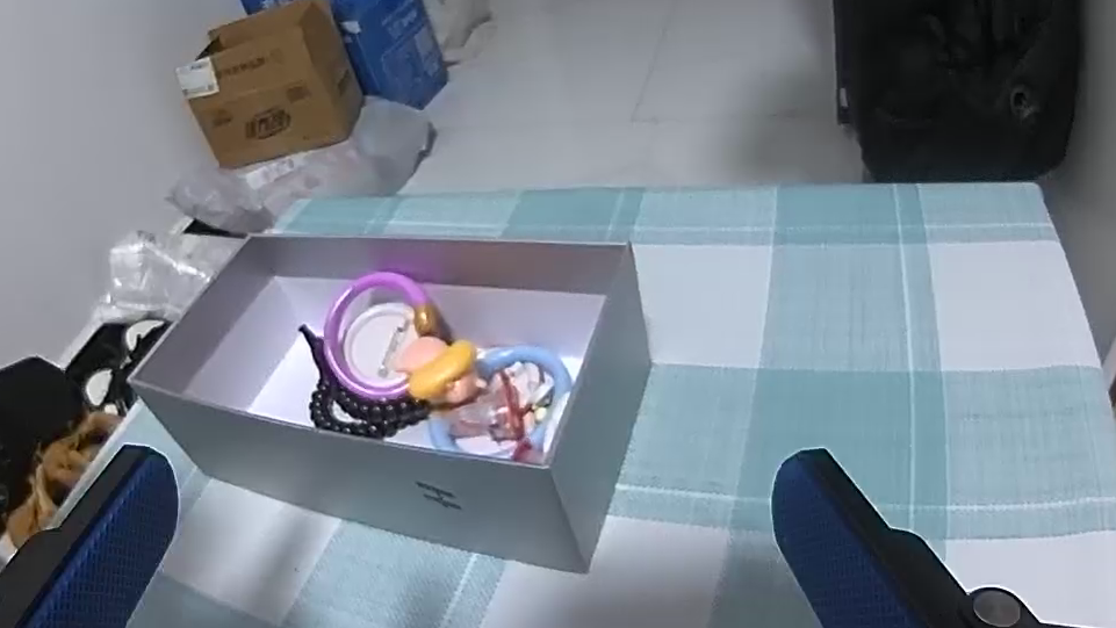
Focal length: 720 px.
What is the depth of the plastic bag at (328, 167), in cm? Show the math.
Physical size: about 45.8 cm
Edge pixels: (200, 221), (430, 125)
Size in the image = sqrt((430 - 200)^2 + (221 - 125)^2) = 249 px
Depth = focal length * physical size / size in the image = 720 * 45.8 / 249 = 132.4 cm
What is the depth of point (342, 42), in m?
1.251
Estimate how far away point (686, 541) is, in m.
0.212
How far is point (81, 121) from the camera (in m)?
1.050
